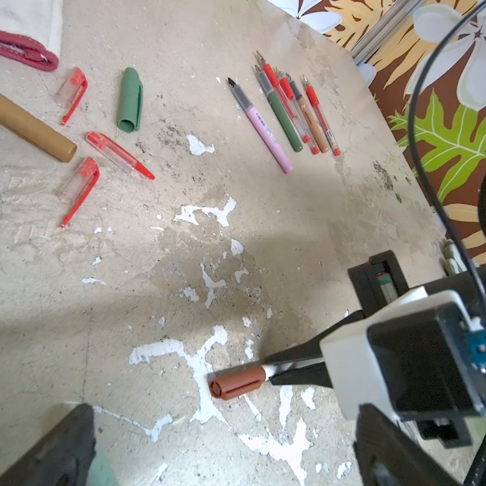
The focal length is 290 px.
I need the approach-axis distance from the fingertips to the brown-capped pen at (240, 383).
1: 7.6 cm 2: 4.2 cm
1
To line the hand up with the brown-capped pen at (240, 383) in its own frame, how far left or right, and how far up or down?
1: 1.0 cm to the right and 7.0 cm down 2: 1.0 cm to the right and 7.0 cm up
1
